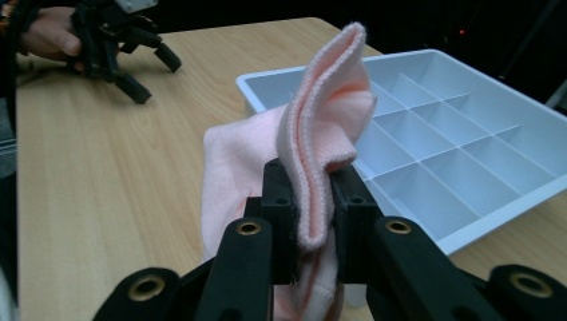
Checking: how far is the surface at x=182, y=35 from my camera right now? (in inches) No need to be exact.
22 inches
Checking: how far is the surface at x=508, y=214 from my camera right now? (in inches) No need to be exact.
8 inches
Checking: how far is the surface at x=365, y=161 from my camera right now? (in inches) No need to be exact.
13 inches
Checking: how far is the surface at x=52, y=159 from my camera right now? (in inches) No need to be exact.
12 inches
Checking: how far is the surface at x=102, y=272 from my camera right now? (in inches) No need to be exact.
9 inches
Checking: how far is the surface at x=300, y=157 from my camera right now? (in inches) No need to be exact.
3 inches
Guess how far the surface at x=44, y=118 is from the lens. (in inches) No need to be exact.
13 inches
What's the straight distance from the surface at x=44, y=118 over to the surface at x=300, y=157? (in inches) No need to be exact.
15 inches
